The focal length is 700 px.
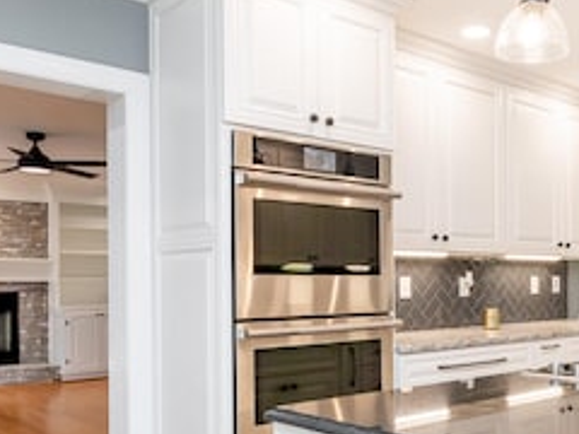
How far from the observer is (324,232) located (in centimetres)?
307

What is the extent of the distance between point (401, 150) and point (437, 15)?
27.5 inches

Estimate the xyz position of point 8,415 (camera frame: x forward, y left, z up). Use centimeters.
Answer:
(700, 258, -191)

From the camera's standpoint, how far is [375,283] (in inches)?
126

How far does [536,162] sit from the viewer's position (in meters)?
4.44

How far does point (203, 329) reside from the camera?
9.41 ft

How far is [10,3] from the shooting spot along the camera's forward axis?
312cm

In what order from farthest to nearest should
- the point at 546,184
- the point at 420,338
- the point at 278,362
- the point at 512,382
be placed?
the point at 546,184, the point at 420,338, the point at 278,362, the point at 512,382

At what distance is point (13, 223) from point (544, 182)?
7384 millimetres

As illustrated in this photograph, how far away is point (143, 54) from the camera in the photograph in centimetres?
339

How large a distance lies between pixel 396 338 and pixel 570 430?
8.29 ft

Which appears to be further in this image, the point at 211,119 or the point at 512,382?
the point at 211,119

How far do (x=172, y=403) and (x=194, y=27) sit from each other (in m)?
1.56

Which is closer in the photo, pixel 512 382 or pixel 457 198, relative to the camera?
pixel 512 382

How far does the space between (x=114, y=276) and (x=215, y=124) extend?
937 mm

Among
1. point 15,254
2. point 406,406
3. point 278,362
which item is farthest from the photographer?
point 15,254

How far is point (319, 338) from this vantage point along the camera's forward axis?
3.00 metres

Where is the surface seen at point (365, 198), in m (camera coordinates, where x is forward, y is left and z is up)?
(3.20, -0.36, 0.08)

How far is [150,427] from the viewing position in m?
3.18

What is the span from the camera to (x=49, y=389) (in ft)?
29.0

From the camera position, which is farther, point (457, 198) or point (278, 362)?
point (457, 198)

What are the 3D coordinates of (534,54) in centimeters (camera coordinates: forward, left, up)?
(177, -63, 41)

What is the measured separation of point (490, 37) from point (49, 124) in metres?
3.81
